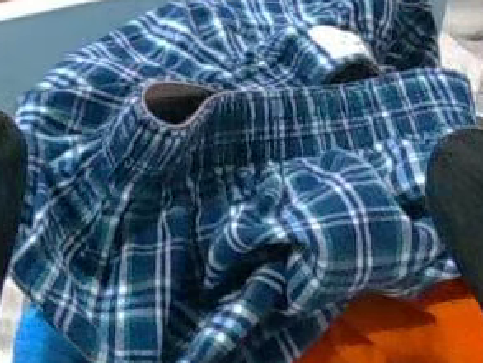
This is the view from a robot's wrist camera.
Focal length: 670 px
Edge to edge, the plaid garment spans 0.198 m.
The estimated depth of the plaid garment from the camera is 0.259 m.
